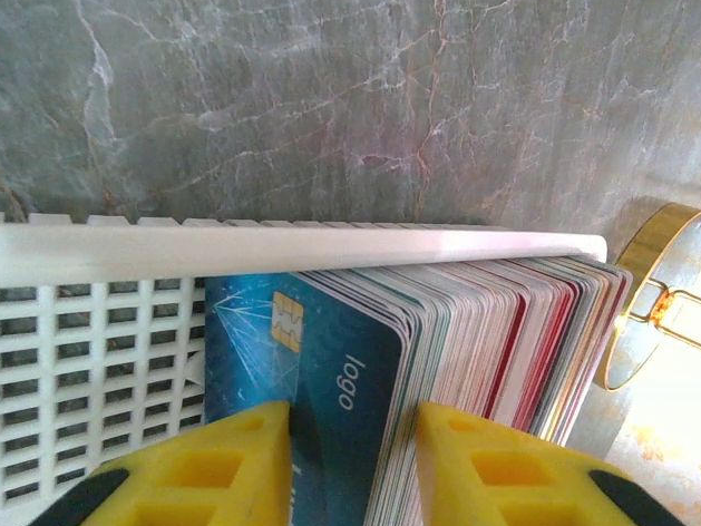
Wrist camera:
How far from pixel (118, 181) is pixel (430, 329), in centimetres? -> 7.1cm
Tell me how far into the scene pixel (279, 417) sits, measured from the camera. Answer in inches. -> 3.2in
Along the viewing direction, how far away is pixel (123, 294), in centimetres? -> 9.9cm
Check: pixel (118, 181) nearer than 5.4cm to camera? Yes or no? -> no
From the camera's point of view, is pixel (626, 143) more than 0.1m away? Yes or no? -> yes
